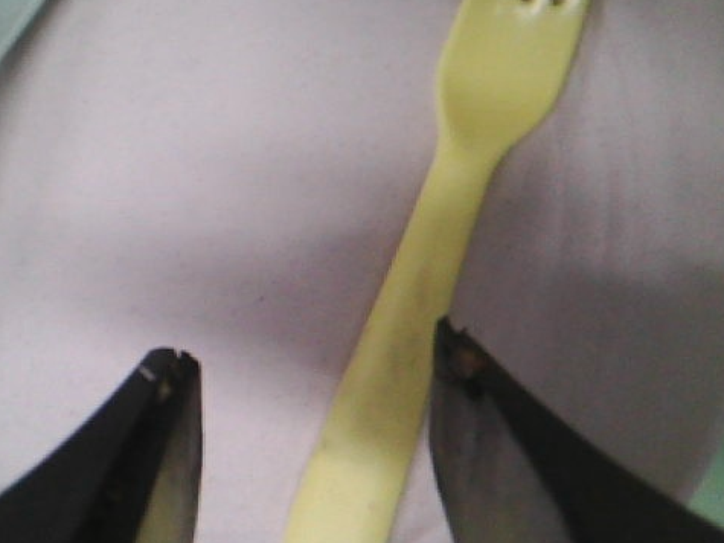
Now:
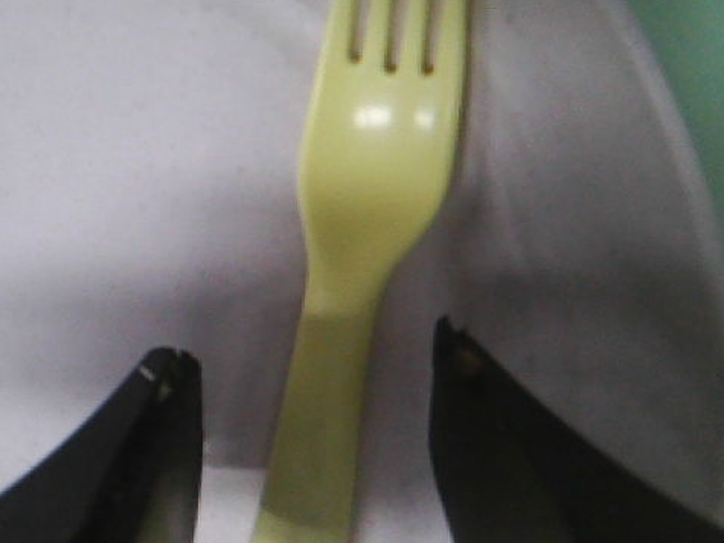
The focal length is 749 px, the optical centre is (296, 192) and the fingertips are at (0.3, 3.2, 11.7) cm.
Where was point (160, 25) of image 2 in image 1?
out of view
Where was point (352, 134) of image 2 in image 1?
[486, 45]
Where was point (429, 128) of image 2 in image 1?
[549, 47]
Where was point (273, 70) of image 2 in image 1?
out of view
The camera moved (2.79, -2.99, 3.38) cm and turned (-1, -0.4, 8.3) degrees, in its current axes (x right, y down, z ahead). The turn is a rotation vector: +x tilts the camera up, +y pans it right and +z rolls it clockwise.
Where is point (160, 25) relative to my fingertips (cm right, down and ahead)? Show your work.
In image 1: out of view, so can't triangulate
Estimated depth ~ 13.4 cm
Right of the camera = (x - centre x) * depth / focal length = (160 - 296) * 13.4 / 749 = -2.4 cm
Down from the camera = (y - centre y) * depth / focal length = (25 - 192) * 13.4 / 749 = -3.0 cm
From the fingertips = (right, down, depth) - fingertips = (-2.4, -3.0, 13.4) - (0.3, 3.2, 11.7) = (-2.7, -6.2, 1.7) cm
Between the fingers? no
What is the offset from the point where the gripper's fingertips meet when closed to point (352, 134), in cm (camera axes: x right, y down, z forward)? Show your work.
In image 1: (486, 45)
Lens distortion: small
Corrected for the turn = (486, 45) rotated by (1, 0.4, -8.3) degrees = (468, 5)
Disparity in y = 5 - 134 = -129 px
Pixels from centre = 5 - 192 = -187 px
Depth = (focal length * move down - pixels from centre * move ahead) / disparity = (749 * (-2.99) - (-187) * 3.38) / (-129) = (-2239.51 - (-632.06)) / (-129) = -1607.45 / (-129) = 12.5 cm
Right of the camera = (x - centre x) * depth / focal length = (352 - 296) * 12.5 / 749 = 0.9 cm
Down from the camera = (y - centre y) * depth / focal length = (134 - 192) * 12.5 / 749 = -1.0 cm
From the fingertips = (right, down, depth) - fingertips = (0.9, -1.0, 12.5) - (0.3, 3.2, 11.7) = (0.6, -4.2, 0.8) cm
Between the fingers? no
